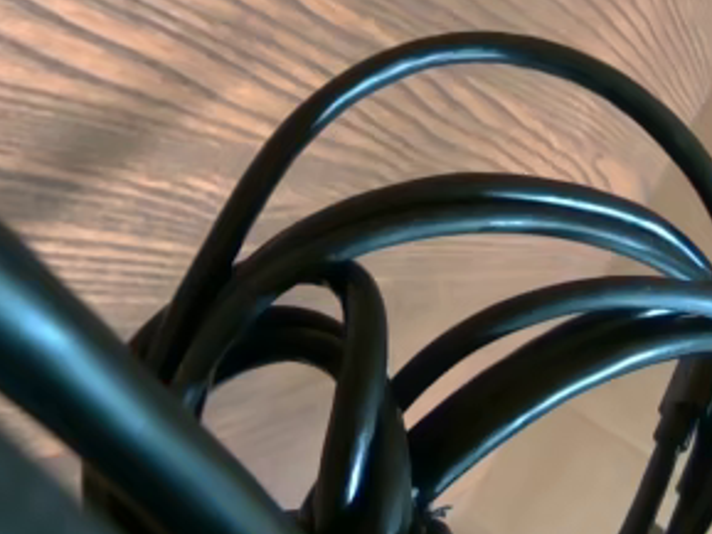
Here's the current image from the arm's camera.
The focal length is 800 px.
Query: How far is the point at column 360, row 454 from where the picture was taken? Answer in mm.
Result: It's about 91 mm away.
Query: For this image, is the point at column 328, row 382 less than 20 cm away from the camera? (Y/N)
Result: N
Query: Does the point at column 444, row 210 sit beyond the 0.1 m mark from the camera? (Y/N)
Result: Y
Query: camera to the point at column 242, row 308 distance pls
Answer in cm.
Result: It's roughly 11.0 cm from the lens.
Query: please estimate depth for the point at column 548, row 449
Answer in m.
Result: Approximately 0.882 m.
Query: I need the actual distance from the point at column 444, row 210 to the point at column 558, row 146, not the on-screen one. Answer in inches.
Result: I'd say 16.3 in.
